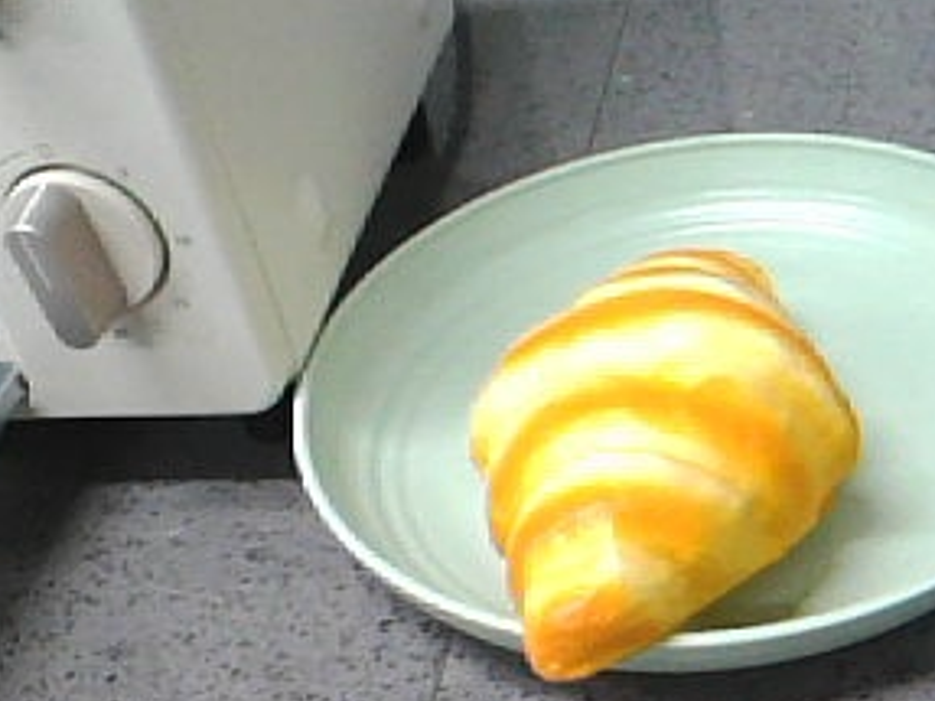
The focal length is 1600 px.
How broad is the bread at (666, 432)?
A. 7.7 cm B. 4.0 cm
A

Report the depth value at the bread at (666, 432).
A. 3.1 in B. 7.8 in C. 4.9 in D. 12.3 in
D

